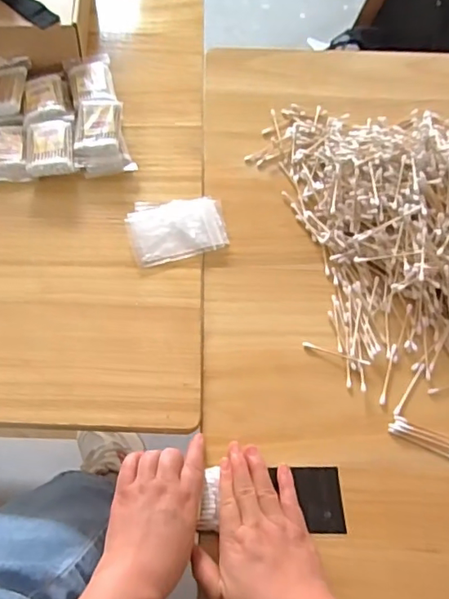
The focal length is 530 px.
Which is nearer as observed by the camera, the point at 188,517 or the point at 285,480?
the point at 188,517

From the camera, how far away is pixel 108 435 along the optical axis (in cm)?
82.5

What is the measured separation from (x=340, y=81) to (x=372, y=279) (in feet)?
1.142

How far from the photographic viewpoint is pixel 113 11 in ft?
5.029

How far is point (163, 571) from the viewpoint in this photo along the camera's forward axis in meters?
0.404

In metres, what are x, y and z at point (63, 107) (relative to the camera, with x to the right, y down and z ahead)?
(-0.214, -0.252, 0.685)

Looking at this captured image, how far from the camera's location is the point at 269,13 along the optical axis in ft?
5.692

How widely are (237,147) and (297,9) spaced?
4.109 ft

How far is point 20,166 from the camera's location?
0.653 meters

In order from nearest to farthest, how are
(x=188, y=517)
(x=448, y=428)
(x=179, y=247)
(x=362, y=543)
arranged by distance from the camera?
(x=188, y=517) → (x=362, y=543) → (x=448, y=428) → (x=179, y=247)

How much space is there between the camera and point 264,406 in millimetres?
551

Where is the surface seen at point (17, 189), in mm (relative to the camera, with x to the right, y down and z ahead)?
(-268, -142, 661)

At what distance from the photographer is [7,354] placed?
536 mm

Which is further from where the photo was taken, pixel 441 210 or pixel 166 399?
pixel 441 210

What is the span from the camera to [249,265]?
63.1cm

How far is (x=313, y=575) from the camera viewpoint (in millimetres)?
431

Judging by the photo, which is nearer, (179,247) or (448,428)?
(448,428)

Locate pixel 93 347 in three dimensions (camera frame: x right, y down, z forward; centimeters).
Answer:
(-14.1, 5.2, 55.0)

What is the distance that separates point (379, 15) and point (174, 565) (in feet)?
4.663

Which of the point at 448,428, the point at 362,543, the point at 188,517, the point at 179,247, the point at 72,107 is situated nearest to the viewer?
the point at 188,517

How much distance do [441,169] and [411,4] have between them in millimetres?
948

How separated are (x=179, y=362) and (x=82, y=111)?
35.8cm

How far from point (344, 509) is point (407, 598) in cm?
8.6
